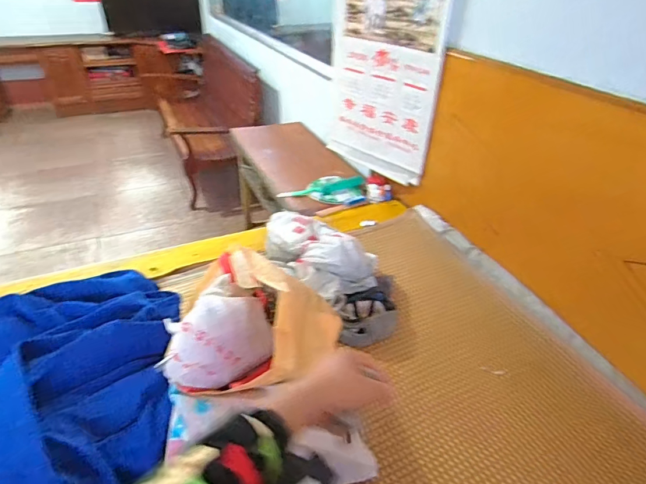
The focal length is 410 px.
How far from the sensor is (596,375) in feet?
3.073

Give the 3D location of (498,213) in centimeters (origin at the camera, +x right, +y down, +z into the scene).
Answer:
(50.5, -8.1, 117.8)

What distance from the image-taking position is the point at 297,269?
1096 mm

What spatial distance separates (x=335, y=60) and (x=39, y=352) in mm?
1324

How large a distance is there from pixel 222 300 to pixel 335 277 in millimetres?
440

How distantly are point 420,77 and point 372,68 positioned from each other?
20.9 cm

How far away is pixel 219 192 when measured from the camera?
8.914 ft

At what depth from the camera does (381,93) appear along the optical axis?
1.432m

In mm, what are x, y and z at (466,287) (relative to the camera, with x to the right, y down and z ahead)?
(418, 131, 1193)

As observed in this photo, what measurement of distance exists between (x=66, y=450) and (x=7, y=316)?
1.213 ft

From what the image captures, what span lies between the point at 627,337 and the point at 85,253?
2.529 meters

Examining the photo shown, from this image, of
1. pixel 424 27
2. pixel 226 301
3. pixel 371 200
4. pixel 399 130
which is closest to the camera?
pixel 226 301

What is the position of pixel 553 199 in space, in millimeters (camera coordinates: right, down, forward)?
(556, -103, 992)

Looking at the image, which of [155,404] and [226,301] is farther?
[155,404]

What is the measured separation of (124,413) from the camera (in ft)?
2.383

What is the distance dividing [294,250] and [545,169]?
2.206ft

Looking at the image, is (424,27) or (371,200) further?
(371,200)

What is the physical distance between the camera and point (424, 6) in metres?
1.232

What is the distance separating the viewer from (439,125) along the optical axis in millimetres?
1295

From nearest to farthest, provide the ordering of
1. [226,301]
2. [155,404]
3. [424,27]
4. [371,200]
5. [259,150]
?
[226,301] → [155,404] → [424,27] → [371,200] → [259,150]

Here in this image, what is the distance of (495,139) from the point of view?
111.1 cm

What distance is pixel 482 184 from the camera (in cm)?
120.2

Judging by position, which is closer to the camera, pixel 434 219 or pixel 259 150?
pixel 434 219
